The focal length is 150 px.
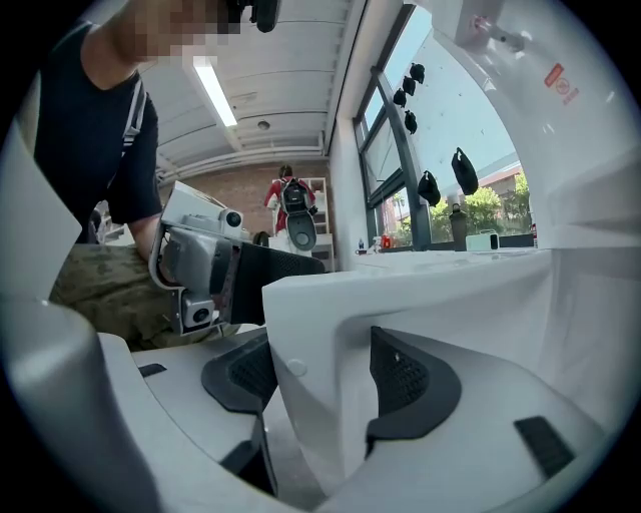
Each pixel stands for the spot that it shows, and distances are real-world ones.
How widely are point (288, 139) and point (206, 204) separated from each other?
11.659 ft

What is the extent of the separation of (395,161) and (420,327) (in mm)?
1581

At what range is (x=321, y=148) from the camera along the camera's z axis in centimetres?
263.4

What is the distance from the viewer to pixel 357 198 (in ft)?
6.479

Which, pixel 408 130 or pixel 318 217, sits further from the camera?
pixel 318 217

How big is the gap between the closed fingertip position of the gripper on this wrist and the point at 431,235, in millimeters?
1197

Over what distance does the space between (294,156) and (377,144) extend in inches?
78.47

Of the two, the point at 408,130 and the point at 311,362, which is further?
the point at 408,130

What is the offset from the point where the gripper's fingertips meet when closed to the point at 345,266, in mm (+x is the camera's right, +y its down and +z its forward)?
(284, 112, 2165)

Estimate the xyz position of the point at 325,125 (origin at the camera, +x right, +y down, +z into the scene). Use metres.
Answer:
(-0.035, -2.496, 2.390)

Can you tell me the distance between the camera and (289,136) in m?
2.604

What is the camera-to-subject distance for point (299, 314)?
0.079 m

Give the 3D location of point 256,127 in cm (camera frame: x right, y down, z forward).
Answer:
(-133.7, -243.9, 223.0)

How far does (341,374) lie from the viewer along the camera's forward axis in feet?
0.279

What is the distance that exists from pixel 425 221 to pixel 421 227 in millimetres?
62

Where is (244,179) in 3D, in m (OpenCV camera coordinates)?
(-1.796, -1.653, 2.879)

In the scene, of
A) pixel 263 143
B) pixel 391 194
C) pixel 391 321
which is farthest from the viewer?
pixel 263 143

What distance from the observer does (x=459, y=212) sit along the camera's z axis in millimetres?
576

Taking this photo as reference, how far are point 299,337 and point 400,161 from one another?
154.3 cm

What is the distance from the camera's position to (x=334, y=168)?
2541 millimetres

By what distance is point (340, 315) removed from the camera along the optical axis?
0.083 m

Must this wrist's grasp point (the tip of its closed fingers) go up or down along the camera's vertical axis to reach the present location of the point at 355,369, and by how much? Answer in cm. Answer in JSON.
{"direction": "down", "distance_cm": 2.4}

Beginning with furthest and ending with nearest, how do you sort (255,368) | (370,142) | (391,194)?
1. (370,142)
2. (391,194)
3. (255,368)

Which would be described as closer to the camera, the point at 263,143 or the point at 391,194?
the point at 391,194

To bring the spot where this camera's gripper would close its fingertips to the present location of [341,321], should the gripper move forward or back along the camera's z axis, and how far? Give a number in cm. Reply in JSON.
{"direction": "back", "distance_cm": 2.4}

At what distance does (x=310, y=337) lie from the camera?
0.080 metres

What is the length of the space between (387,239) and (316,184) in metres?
1.868
